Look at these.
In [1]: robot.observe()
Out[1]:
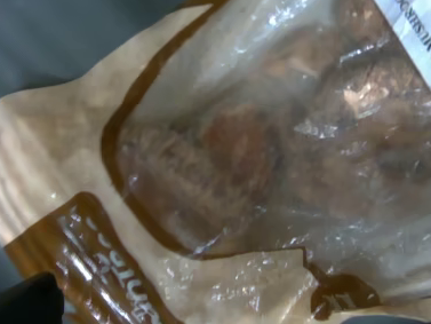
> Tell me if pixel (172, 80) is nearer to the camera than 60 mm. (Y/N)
N
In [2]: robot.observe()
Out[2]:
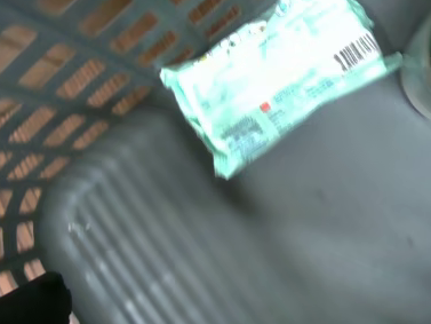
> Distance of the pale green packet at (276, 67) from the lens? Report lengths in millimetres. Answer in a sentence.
The distance from the camera to the pale green packet at (276, 67) is 209 mm.
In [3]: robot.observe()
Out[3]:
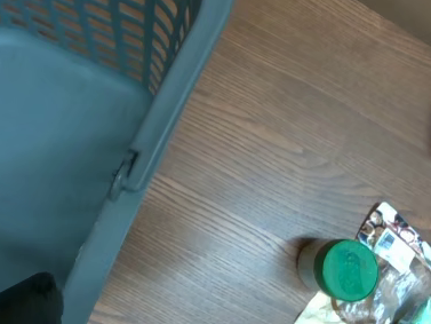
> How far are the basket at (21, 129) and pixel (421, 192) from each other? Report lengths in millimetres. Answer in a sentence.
Measured point to point, the basket at (21, 129) and pixel (421, 192) are 526 mm apart.
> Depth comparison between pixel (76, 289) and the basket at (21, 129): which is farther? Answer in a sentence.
Out of pixel (76, 289) and the basket at (21, 129), the one further from the camera is the basket at (21, 129).
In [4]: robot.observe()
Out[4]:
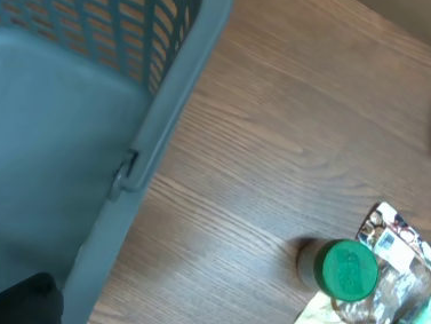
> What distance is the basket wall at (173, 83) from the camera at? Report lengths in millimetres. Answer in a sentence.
The basket wall at (173, 83) has a depth from the camera of 205 mm.
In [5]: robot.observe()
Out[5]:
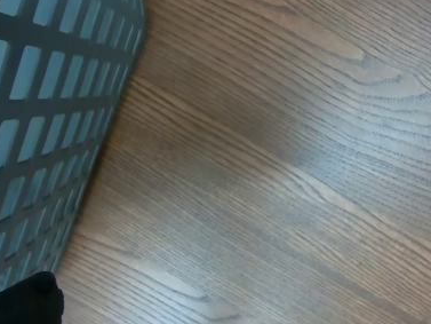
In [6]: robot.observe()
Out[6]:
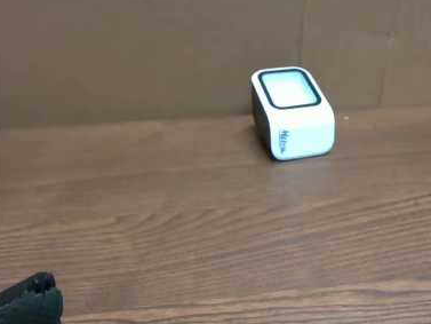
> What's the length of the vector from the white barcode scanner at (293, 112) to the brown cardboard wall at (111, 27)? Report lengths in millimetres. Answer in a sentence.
distance from the white barcode scanner at (293, 112) to the brown cardboard wall at (111, 27) is roughly 306 mm
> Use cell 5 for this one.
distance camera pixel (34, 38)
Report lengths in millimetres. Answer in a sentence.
The photo places pixel (34, 38) at a depth of 176 mm.
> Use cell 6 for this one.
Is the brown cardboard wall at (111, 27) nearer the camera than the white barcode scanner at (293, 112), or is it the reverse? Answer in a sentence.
Looking at the brown cardboard wall at (111, 27) and the white barcode scanner at (293, 112), the camera sits closer to the white barcode scanner.
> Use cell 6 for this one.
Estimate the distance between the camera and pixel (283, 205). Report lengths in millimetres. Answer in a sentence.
Relative to the camera, pixel (283, 205) sits at a depth of 401 mm.
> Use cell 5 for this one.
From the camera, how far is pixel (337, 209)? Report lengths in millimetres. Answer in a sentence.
Relative to the camera, pixel (337, 209) sits at a depth of 351 mm.
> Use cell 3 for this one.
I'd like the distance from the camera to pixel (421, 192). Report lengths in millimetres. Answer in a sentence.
The photo places pixel (421, 192) at a depth of 506 mm.
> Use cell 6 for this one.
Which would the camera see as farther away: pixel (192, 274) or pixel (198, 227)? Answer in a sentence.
For pixel (192, 274) versus pixel (198, 227), the deeper object is pixel (198, 227).
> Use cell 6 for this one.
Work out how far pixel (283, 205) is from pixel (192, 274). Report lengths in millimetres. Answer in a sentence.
A straight line from pixel (283, 205) to pixel (192, 274) would be 131 mm long.
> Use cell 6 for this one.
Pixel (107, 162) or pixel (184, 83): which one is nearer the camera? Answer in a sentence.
Comparing how far pixel (107, 162) and pixel (184, 83) are from the camera, the nearer is pixel (107, 162).
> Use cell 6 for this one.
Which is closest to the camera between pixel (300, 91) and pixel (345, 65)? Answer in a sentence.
Between pixel (300, 91) and pixel (345, 65), the lens is nearest to pixel (300, 91).
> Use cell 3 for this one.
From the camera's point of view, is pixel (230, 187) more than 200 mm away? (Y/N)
Y
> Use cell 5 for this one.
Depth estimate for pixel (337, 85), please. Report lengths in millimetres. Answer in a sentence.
The range from the camera to pixel (337, 85) is 334 mm.
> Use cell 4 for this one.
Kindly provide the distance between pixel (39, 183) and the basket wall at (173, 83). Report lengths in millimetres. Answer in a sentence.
The distance from pixel (39, 183) to the basket wall at (173, 83) is 299 mm.
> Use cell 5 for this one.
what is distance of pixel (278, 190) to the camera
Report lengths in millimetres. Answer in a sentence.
The camera sees pixel (278, 190) at a depth of 357 mm.
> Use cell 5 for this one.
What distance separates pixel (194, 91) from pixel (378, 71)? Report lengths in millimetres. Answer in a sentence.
Measured point to point, pixel (194, 91) and pixel (378, 71) are 172 mm apart.
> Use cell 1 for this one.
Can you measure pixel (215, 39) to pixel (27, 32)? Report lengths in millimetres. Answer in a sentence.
The straight-line distance between pixel (215, 39) and pixel (27, 32) is 75 mm.
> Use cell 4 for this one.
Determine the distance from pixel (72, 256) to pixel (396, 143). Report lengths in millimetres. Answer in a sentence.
The real-world distance between pixel (72, 256) and pixel (396, 143) is approximately 450 mm.
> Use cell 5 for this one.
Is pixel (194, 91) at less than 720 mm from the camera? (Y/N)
Y
